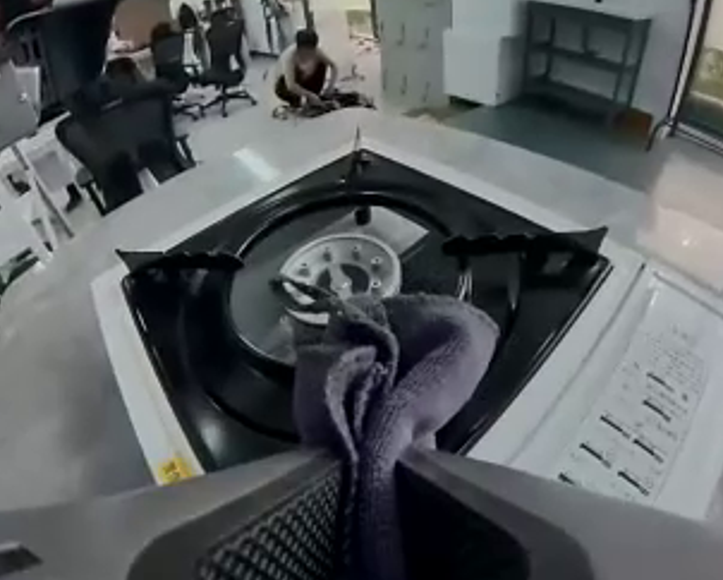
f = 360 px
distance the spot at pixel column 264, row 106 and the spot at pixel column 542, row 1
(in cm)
distance from the spot at pixel column 264, row 106 to the spot at pixel column 542, row 1 is roughly 285.0 centimetres
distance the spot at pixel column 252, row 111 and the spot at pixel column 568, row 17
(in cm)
distance from the spot at pixel column 252, row 111 to the spot at pixel column 568, row 17 is roughly 305.3 centimetres
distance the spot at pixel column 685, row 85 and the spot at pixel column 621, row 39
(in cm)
distance from the spot at pixel column 685, row 85 to the spot at pixel column 621, row 39 is roughly 52.2 centimetres
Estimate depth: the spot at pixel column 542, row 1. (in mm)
From the lens, the spot at pixel column 542, row 1 is about 1663 millimetres away.
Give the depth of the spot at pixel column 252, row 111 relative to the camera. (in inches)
The spot at pixel column 252, row 111 is at a depth of 138.7 inches.
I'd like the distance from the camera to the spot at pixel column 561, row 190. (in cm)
The spot at pixel column 561, row 190 has a depth from the camera of 37.0 centimetres.
